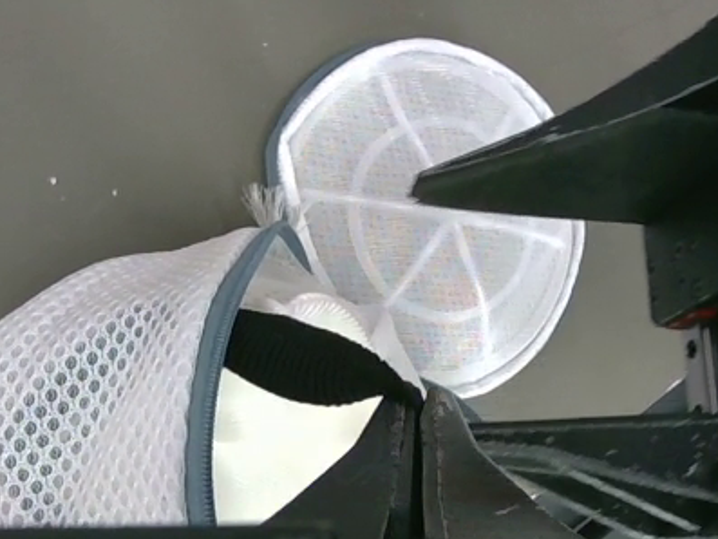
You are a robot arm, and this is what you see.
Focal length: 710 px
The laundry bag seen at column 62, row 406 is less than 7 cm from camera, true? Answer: Nope.
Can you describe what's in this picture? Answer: A dark gripper holds a piece of black ribbed fabric at the opening of a white mesh bag with a grey zipper, which lies open on a plain grey-brown surface.
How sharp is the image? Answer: Somewhat soft and grainy
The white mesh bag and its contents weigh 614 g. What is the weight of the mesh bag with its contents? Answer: The mesh bag and its contents weigh 614 g.
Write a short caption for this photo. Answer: A gripper holds black fabric at the mouth of a white mesh bag.
